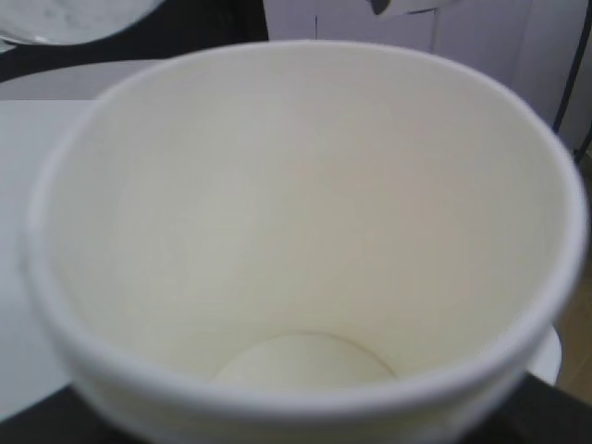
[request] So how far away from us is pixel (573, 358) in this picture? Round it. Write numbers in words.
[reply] One hundred seven centimetres
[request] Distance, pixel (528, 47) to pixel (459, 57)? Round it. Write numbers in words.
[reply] Twenty-two centimetres
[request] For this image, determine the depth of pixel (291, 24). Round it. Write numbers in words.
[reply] One hundred forty-one centimetres
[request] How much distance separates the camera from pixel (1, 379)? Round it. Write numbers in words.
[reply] Twenty-four centimetres
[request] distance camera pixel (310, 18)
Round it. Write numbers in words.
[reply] One hundred forty centimetres
